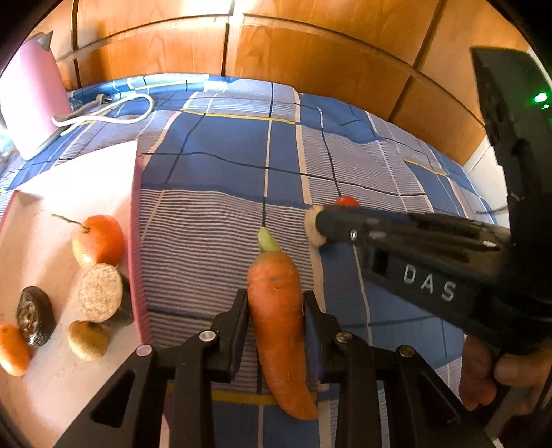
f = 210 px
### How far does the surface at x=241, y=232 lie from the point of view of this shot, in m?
About 0.162 m from the camera.

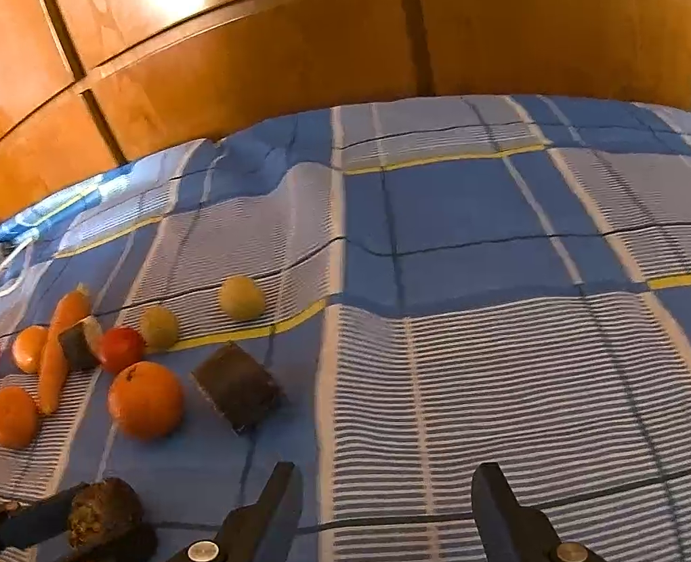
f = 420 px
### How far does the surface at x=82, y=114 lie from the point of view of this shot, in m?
About 0.441 m from the camera.

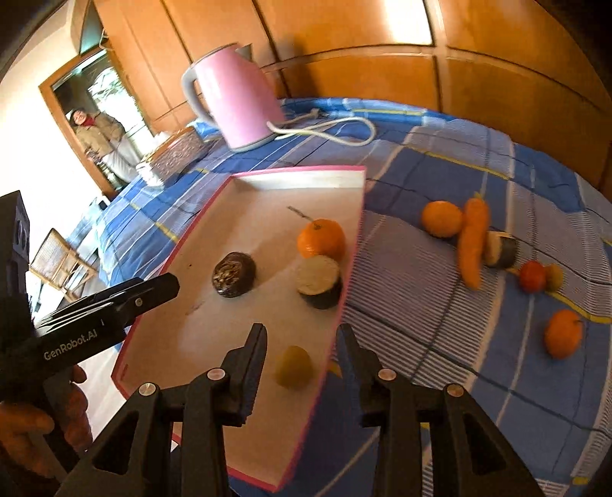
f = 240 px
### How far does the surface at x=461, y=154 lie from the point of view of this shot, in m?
About 0.257 m from the camera.

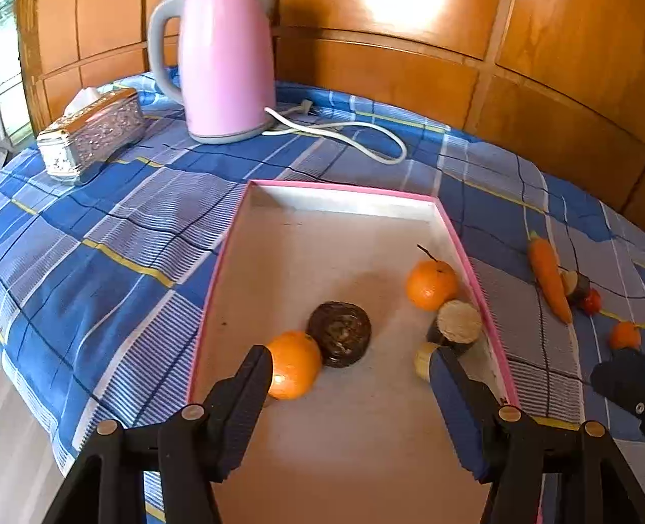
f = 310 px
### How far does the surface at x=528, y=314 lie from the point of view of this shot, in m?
About 0.237 m from the camera.

